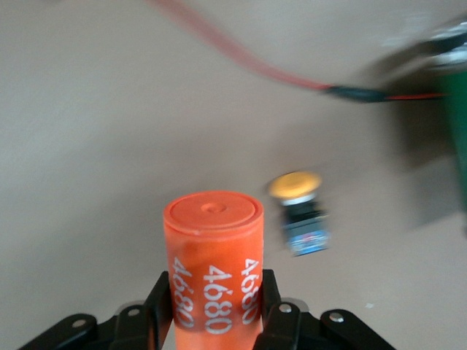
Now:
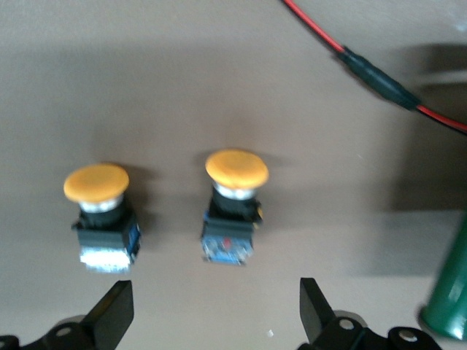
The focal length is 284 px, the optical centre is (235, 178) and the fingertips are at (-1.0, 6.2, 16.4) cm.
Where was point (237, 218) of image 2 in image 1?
[307, 216]
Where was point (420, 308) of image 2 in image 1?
[465, 228]
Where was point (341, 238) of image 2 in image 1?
[388, 204]
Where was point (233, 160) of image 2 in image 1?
[289, 180]
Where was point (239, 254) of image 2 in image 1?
[319, 242]
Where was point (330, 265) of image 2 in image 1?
[390, 228]
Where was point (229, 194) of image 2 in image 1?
[297, 201]
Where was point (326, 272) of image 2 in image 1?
[389, 235]
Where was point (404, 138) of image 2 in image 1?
[391, 118]
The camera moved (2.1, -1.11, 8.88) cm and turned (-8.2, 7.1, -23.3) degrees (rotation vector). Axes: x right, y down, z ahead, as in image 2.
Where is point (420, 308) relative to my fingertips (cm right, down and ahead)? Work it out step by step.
Same point in image 1: (465, 228)
Lens distortion: small
Without the rotation = (465, 228) rotated by (8.2, -7.1, 23.3) degrees = (381, 256)
Disparity in y = 256 - 308 = -52 px
Pixels from centre = 256 - 178 = 78 px
Depth = (focal length * move down - pixels from centre * move ahead) / disparity = (284 * (-1.11) - 78 * 8.88) / (-52) = (-315.24 - 692.64) / (-52) = -1007.88 / (-52) = 19.4 cm
Right of the camera: about 12.8 cm
Down from the camera: about 9.1 cm
Offset = (right, down, depth) - fingertips = (12.8, 9.1, 19.4) - (-1.0, 6.2, 16.4) = (13.8, 2.9, 3.0) cm
Would the fingertips close on that exact spot? no
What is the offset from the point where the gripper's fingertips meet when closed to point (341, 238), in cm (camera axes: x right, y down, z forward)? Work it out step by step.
Same point in image 1: (388, 204)
Lens distortion: small
Without the rotation = (388, 204) rotated by (8.2, -7.1, 23.3) degrees = (331, 212)
Disparity in y = 212 - 238 = -26 px
Pixels from centre = 212 - 178 = 34 px
Depth = (focal length * move down - pixels from centre * move ahead) / disparity = (284 * (-1.11) - 34 * 8.88) / (-26) = (-315.24 - 301.92) / (-26) = -617.16 / (-26) = 23.7 cm
Right of the camera = (x - centre x) * depth / focal length = (341 - 235) * 23.7 / 284 = 8.8 cm
Down from the camera = (y - centre y) * depth / focal length = (238 - 178) * 23.7 / 284 = 5.0 cm
Offset = (right, down, depth) - fingertips = (8.8, 5.0, 23.7) - (-1.0, 6.2, 16.4) = (9.8, -1.2, 7.3) cm
Would the fingertips close on that exact spot? no
